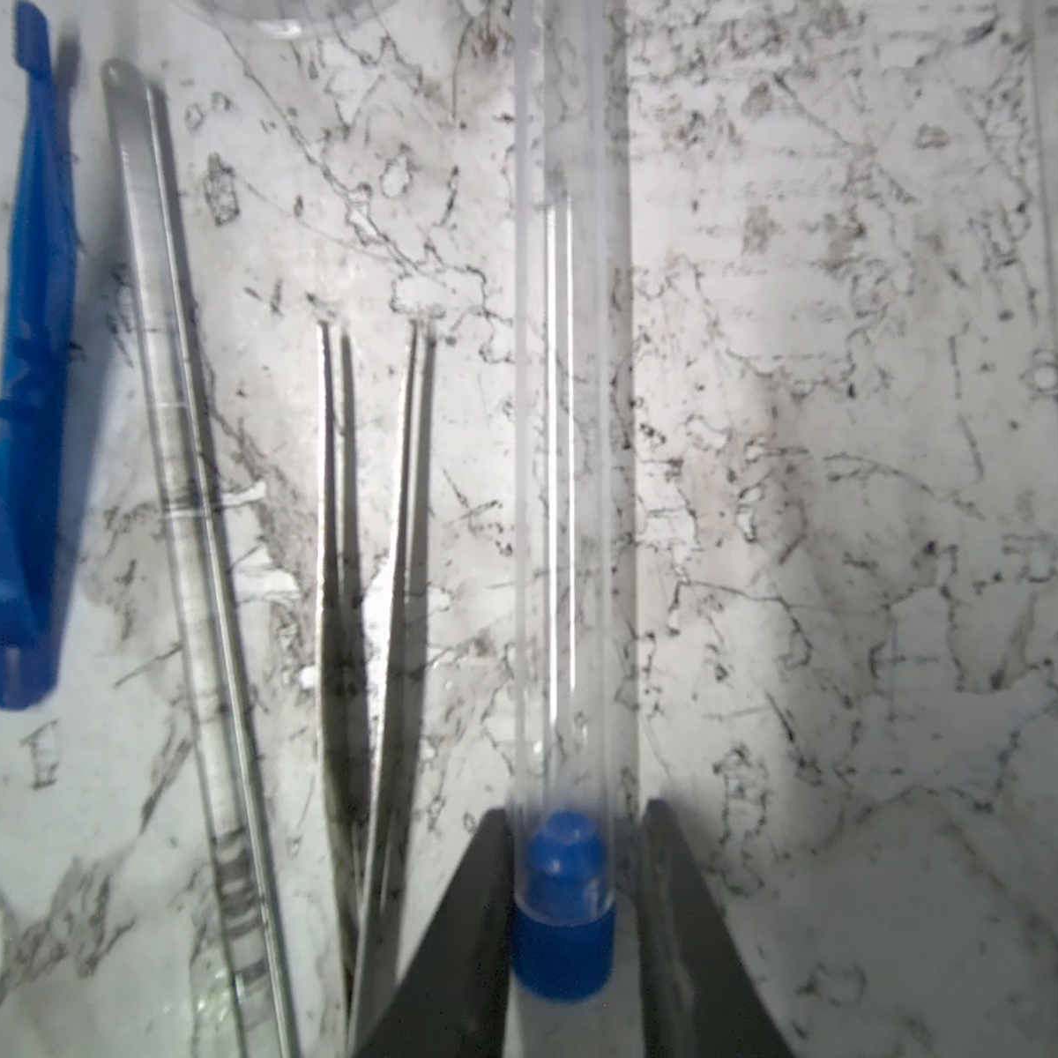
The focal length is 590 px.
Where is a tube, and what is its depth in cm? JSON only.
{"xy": [567, 663], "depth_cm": 9.8}
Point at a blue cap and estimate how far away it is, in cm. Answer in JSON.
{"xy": [562, 938], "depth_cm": 8.4}
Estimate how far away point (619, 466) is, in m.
0.10
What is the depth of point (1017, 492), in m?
0.10
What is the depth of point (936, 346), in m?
0.10
